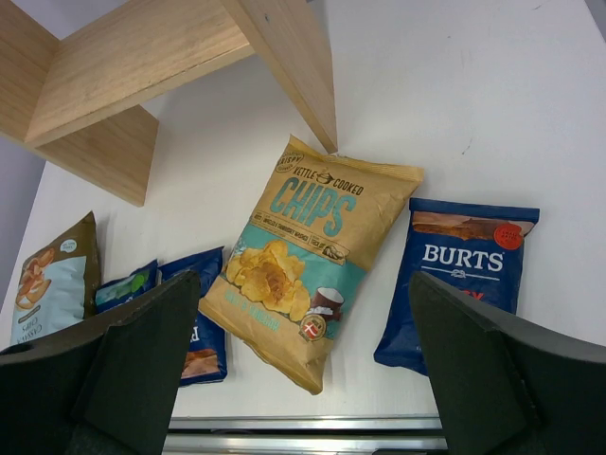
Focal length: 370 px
* **depth of the surface at x=110, y=413:** 83 millimetres
* **the surface at x=238, y=245 distance from lens:** 483 millimetres
* **range to the surface at x=71, y=185:** 823 millimetres
* **closer to viewer the surface at x=440, y=163 vs the surface at x=26, y=206:** the surface at x=440, y=163
* **larger camera distance the surface at x=313, y=115 or the surface at x=240, y=89:** the surface at x=240, y=89
